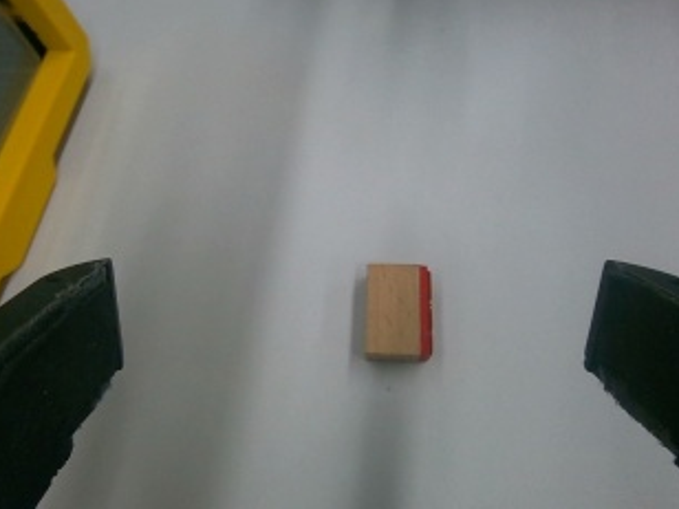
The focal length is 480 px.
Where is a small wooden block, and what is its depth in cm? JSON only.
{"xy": [400, 340], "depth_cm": 17.5}
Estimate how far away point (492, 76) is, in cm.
23.7
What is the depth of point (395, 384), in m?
0.184
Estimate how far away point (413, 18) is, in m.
0.259
